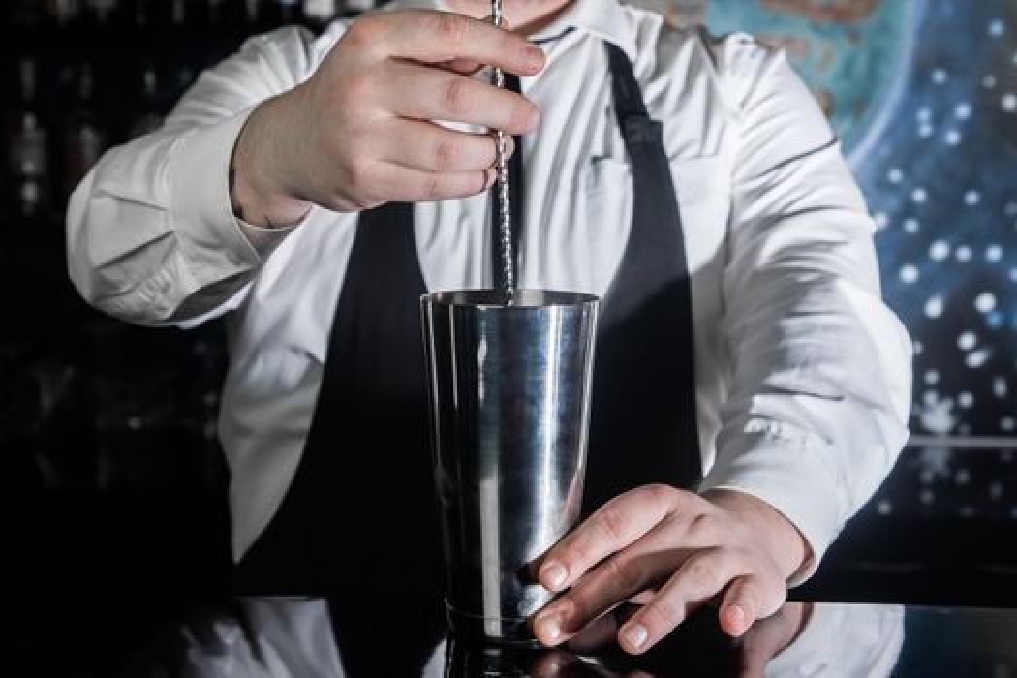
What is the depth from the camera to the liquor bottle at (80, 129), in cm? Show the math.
Opposite edges: (80, 63), (80, 180)
True size parallel to the image plane ≈ 24.8 cm
Size in the image = 180 - 63 = 117 px
Focal length ≈ 1370 px
Distance = focal length × true size / size in the image = 1370 × 24.8 / 117 = 290.4 cm
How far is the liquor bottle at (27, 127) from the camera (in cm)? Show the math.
Opposite edges: (25, 56), (24, 217)
True size parallel to the image plane ≈ 33.7 cm
Size in the image = √((25 - 24)² + (217 - 56)²) = 161 px
Distance = focal length × true size / size in the image = 1370 × 33.7 / 161 = 286.8 cm
